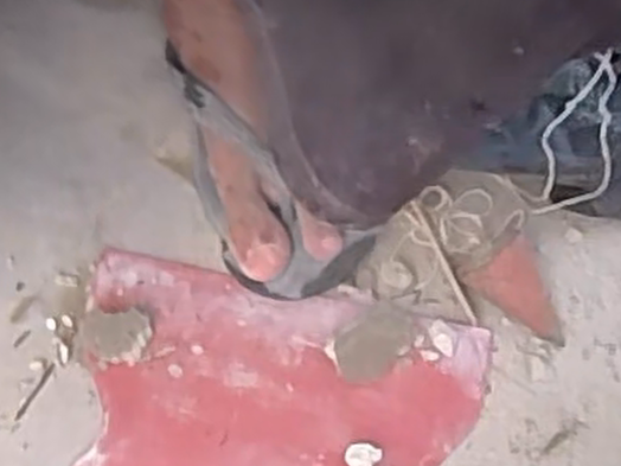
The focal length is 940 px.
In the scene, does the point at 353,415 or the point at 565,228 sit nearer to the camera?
the point at 353,415

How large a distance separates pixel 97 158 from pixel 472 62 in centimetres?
29.3

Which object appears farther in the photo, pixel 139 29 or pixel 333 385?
pixel 139 29

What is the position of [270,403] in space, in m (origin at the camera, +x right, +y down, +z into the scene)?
(-0.021, 0.090, 0.496)

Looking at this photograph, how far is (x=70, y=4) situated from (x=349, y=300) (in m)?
0.262

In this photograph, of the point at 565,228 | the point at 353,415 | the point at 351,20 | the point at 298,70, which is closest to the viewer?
the point at 351,20

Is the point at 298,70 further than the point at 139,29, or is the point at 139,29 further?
the point at 139,29

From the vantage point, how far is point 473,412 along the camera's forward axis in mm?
508

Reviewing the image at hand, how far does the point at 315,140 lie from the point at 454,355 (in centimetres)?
16.8

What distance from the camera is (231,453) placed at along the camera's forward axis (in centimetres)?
48.1

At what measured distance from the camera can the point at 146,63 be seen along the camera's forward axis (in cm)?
57.6

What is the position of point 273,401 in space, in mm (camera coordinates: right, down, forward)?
(-20, 89, 496)

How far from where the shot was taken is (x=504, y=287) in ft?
1.695

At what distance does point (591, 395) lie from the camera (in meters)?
0.521

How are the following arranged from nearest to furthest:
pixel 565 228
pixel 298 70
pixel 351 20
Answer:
pixel 351 20, pixel 298 70, pixel 565 228

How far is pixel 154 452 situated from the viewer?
47.6 centimetres

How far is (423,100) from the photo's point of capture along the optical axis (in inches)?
13.75

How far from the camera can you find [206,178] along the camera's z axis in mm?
530

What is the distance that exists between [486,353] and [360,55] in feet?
0.700

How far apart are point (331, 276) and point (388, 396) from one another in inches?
2.74

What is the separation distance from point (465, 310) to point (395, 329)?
0.150ft

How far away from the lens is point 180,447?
47.9cm

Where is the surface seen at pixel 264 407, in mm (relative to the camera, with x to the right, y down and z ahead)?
(-24, 92, 495)
